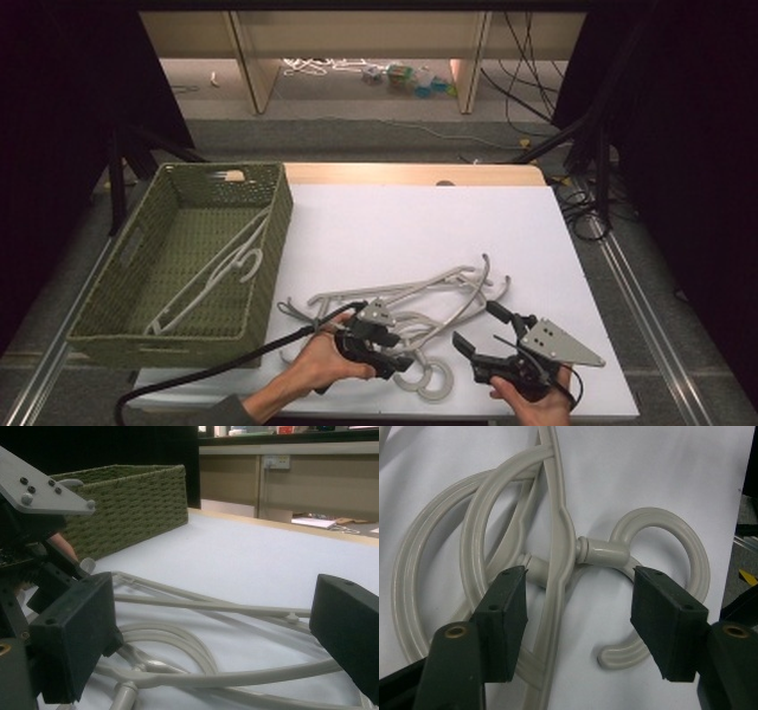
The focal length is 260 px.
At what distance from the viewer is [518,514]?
5.72 inches

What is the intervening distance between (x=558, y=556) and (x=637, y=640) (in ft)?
0.194

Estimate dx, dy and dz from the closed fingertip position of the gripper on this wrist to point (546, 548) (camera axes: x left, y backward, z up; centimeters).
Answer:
(1.8, -3.3, 1.9)

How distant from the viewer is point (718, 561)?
0.175m

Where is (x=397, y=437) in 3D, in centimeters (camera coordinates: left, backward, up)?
(10.5, -15.3, 8.0)

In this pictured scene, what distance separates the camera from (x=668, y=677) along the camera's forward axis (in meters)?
0.077

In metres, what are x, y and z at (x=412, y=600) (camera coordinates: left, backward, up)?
(0.071, -0.114, -0.015)

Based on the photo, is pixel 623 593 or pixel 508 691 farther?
pixel 623 593

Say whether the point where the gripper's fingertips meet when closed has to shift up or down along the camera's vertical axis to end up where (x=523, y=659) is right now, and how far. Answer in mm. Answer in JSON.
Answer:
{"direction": "down", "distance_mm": 30}

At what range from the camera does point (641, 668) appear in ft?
0.431

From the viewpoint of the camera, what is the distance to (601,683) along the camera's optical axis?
0.123 metres

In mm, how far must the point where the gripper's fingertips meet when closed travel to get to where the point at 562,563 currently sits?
19

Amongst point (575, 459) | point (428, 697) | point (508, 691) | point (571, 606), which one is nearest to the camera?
point (428, 697)

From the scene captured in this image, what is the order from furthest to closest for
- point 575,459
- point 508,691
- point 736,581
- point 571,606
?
point 736,581 > point 575,459 > point 571,606 > point 508,691

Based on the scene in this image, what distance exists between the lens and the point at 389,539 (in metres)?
0.127

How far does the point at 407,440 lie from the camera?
15.4 centimetres

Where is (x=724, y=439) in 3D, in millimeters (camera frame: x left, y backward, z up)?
(-144, -240, 119)

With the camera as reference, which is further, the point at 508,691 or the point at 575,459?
the point at 575,459

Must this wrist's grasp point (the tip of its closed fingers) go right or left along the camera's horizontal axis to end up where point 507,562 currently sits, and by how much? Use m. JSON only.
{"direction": "left", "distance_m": 0.037}

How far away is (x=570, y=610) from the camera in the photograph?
5.31 inches

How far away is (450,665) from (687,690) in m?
0.124

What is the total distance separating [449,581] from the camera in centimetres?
12.6

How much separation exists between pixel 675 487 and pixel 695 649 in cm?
15.4

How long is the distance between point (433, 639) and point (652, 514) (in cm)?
13.1

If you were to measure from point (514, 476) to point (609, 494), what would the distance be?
6.8 centimetres

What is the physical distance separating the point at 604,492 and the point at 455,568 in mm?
107
